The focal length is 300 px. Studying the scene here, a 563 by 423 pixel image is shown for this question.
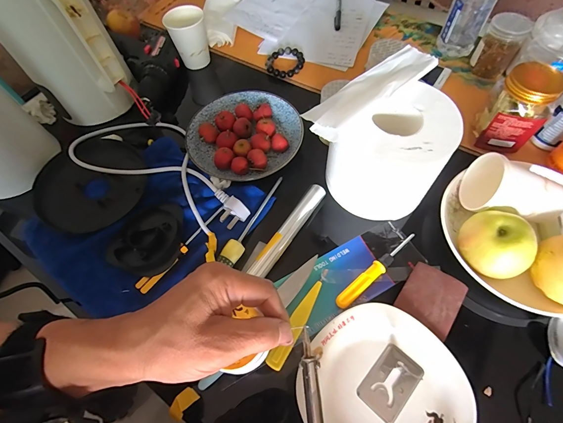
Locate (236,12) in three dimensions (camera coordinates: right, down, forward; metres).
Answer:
(-0.094, -0.417, 0.632)

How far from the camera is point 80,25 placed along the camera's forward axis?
1.258 feet

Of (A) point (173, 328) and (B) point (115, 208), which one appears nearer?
(A) point (173, 328)

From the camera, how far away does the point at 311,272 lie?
38.1 cm

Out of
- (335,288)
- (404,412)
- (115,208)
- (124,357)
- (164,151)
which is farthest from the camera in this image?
(164,151)

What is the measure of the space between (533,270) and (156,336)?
1.260ft

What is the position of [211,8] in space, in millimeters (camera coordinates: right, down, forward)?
(-151, -435, 644)

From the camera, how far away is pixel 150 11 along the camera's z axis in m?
0.665

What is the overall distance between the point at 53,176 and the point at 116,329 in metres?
0.356

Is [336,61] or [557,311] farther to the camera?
[336,61]

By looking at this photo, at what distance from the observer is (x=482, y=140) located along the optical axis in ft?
1.450

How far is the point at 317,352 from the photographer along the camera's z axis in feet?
1.074

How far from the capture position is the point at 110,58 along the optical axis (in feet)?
1.420

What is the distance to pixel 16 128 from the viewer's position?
491 millimetres

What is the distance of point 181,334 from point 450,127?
334 millimetres

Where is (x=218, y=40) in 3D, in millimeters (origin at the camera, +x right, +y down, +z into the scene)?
(-125, -341, 602)

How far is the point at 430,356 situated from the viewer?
324mm

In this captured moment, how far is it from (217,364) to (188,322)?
33mm

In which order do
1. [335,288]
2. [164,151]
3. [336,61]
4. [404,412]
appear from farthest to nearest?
[336,61] > [164,151] > [335,288] > [404,412]

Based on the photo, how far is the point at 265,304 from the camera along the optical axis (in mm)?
234

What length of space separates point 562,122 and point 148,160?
0.594 metres

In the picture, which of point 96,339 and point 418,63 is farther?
point 418,63

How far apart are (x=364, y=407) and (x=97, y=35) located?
0.557 meters
